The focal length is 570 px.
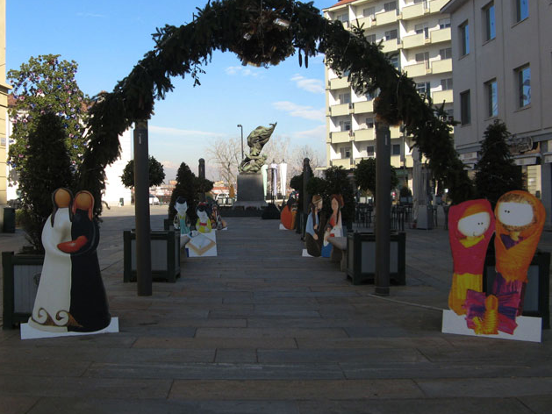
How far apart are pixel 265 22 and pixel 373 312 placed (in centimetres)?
381

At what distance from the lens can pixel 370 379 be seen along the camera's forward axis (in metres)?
4.56

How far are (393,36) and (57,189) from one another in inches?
2240

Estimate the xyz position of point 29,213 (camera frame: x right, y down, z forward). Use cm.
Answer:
(-282, 8, 643)

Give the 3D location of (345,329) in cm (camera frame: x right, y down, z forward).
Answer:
(75, 132, 617)

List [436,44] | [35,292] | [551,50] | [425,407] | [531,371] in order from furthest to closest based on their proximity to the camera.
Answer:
[436,44], [551,50], [35,292], [531,371], [425,407]

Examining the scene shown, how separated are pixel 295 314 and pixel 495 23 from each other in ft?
71.4

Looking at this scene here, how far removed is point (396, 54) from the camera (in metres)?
7.30

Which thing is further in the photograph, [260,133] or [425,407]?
[260,133]

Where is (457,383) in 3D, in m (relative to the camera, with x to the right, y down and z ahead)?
(1.40, 1.37, 4.47)

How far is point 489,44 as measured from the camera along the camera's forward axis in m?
25.1

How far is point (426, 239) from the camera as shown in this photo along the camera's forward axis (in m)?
17.7

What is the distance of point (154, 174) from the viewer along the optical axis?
1292 inches

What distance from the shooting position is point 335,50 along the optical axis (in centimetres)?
743

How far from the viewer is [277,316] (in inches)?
268

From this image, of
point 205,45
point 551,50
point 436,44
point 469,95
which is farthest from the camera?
point 436,44

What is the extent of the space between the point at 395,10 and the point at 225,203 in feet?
90.3

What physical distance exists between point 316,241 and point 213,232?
7.92 ft

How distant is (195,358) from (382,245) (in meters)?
3.80

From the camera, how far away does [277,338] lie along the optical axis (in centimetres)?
581

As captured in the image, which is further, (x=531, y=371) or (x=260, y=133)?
(x=260, y=133)

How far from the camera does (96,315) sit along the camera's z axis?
5.80m

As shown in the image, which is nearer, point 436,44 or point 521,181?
point 521,181
